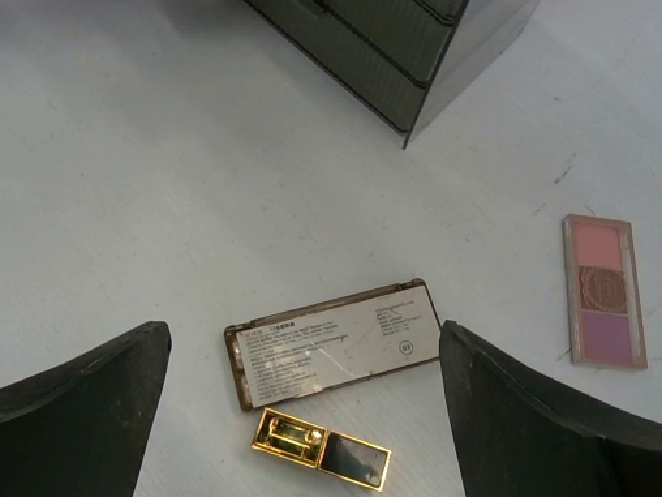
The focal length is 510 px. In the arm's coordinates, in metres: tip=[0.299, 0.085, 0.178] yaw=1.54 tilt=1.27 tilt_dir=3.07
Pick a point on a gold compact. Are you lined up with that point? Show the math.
Gold compact: pixel (322, 449)
Going straight down, the gripper lands at: (282, 407)
Error right in the picture: about 0.022 m
Error up in the picture: about -0.023 m
Picture right, in the arm's axes = (cos(yaw), sin(yaw)) = (cos(1.54), sin(1.54)) = (0.031, 1.000)
Picture up, in the arm's axes = (-sin(yaw), cos(yaw)) = (-1.000, 0.031)
Move = error right * picture right + error up * picture up = 0.022 * (0.031, 1.000) + (-0.023) * (-1.000, 0.031) = (0.024, 0.021) m
Target = tip + move = (0.299, 0.085) + (0.024, 0.021) = (0.323, 0.106) m
Distance to move = sqrt(0.024^2 + 0.021^2) = 0.032 m
Lined up (within 0.02 m)? 0.032 >= 0.02, so no
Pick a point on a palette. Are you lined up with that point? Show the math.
Palette: pixel (604, 298)
Going straight down, the gripper lands at: (282, 407)
Error right in the picture: about 0.210 m
Error up in the picture: about 0.074 m
Picture right, in the arm's axes = (cos(yaw), sin(yaw)) = (cos(1.54), sin(1.54)) = (0.031, 1.000)
Picture up, in the arm's axes = (-sin(yaw), cos(yaw)) = (-1.000, 0.031)
Move = error right * picture right + error up * picture up = 0.210 * (0.031, 1.000) + 0.074 * (-1.000, 0.031) = (-0.067, 0.212) m
Target = tip + move = (0.299, 0.085) + (-0.067, 0.212) = (0.232, 0.297) m
Distance to move = sqrt((-0.067)^2 + 0.212^2) = 0.222 m
Lined up (within 0.02 m)? 0.222 >= 0.02, so no
